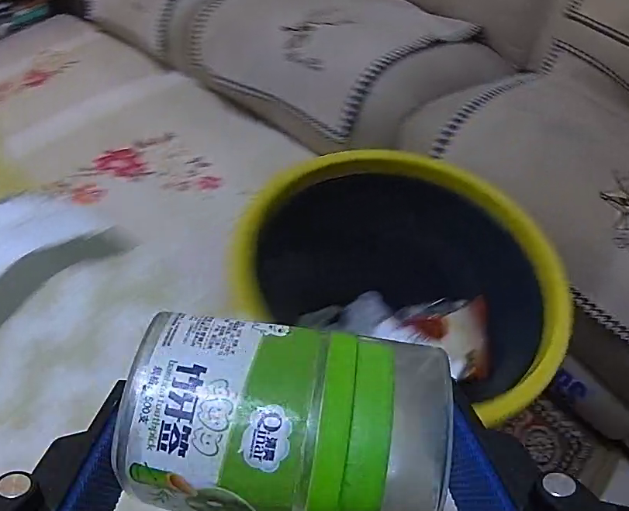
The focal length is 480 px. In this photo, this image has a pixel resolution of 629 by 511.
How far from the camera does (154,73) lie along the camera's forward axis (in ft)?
4.69

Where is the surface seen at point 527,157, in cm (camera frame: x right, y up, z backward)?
(38.0, 17.6, -78.3)

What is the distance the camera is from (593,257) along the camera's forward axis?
704mm

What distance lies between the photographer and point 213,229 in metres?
0.98

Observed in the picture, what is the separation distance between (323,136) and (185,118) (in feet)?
1.41

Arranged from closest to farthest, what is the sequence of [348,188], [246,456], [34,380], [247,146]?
1. [246,456]
2. [34,380]
3. [348,188]
4. [247,146]

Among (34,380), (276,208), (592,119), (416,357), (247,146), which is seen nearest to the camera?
(416,357)

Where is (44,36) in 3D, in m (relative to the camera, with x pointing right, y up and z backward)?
(-1.152, 0.973, -1.686)

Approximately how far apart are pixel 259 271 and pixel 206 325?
0.21m

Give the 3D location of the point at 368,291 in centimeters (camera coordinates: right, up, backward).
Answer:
(5.5, -3.7, -48.7)

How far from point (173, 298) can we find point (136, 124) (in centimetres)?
116.5

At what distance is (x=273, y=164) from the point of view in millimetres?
1131

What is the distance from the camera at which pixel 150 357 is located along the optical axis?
0.320ft

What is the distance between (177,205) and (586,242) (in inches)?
32.33

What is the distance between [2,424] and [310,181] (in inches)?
10.72

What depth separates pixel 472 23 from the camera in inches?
46.99

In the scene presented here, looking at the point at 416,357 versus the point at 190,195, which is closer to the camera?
the point at 416,357

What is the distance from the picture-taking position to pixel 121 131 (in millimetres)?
1205

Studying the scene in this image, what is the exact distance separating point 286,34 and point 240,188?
388 millimetres

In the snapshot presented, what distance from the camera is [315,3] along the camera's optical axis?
1.13 m

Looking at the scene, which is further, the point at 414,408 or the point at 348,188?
the point at 348,188

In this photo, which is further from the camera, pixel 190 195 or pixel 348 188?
pixel 190 195

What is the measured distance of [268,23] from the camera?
3.558 ft
